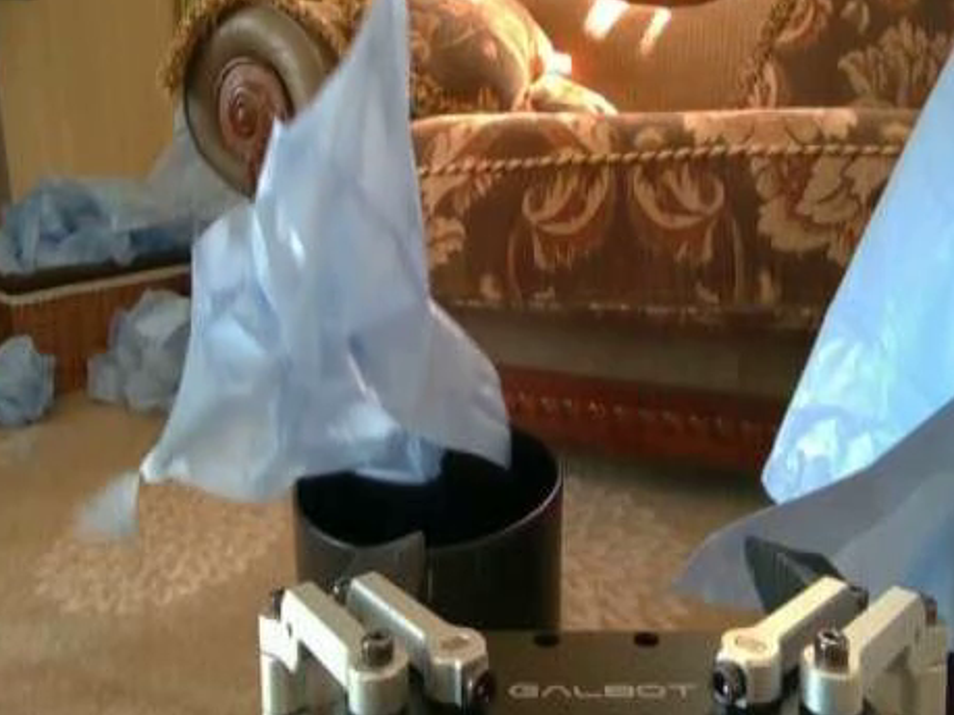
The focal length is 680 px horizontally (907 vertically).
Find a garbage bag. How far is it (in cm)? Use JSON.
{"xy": [5, 391], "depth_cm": 131.1}
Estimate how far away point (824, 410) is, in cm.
29.3
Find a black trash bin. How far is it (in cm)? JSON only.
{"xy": [352, 518], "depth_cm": 60.8}
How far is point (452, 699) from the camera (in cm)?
14.2
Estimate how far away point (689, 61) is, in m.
1.722
